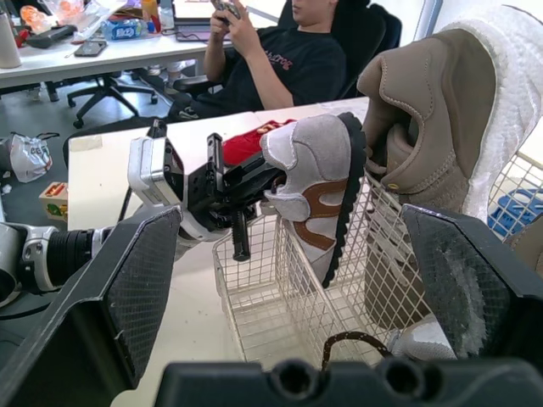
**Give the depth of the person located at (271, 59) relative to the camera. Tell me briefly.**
Somewhere near 101.0 centimeters.

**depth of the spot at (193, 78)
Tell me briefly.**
120.1 centimeters from the camera.

